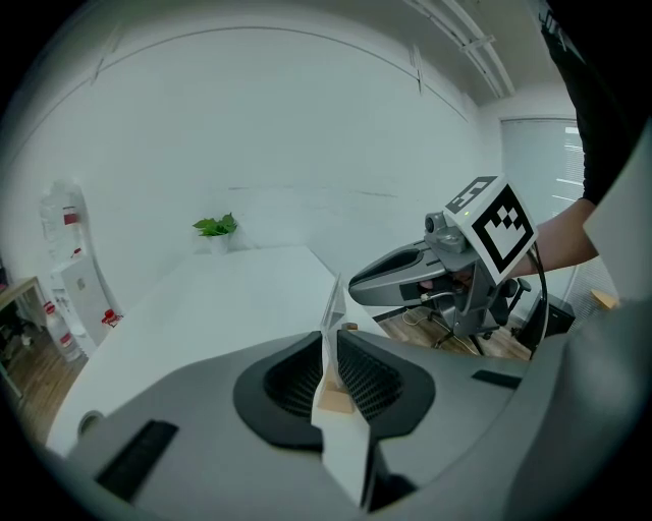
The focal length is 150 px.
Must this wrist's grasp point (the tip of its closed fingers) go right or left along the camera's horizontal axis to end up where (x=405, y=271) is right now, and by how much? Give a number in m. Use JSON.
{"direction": "right", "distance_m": 0.061}

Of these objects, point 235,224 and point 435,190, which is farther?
point 435,190

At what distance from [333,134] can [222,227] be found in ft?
2.128

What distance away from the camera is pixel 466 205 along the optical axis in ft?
0.334

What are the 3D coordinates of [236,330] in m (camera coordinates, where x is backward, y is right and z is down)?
(-0.244, -0.162, 0.129)

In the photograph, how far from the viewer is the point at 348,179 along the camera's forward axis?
0.707m

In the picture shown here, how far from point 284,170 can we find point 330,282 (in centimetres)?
52.7

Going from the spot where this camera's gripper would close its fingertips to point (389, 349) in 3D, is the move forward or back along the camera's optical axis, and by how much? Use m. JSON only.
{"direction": "back", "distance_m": 0.036}

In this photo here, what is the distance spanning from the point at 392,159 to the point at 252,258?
0.879m

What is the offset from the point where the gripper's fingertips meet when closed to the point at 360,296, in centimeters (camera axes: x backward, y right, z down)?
(-3.1, 2.4, -1.8)

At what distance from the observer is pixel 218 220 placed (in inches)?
23.29

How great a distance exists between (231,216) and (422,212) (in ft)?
3.669

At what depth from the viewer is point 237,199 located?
594mm

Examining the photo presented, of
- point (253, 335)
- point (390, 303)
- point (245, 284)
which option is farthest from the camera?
point (245, 284)

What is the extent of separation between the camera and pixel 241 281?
1.327ft

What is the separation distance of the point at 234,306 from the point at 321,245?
21.41 inches

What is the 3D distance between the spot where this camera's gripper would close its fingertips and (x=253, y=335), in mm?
206

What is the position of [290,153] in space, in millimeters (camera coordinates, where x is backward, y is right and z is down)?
(-590, -153, -468)

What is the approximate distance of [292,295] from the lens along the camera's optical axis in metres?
0.367

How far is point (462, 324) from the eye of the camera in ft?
0.361

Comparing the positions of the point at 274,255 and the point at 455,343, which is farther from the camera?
the point at 455,343

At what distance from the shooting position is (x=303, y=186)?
659 millimetres

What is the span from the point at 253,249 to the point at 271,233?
0.114 meters

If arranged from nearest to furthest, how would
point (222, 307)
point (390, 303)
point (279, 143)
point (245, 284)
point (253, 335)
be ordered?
point (390, 303)
point (253, 335)
point (222, 307)
point (245, 284)
point (279, 143)

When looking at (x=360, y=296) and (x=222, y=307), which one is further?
(x=222, y=307)

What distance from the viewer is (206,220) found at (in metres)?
0.548

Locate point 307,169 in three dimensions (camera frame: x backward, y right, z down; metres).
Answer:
(-0.637, -0.084, -0.409)
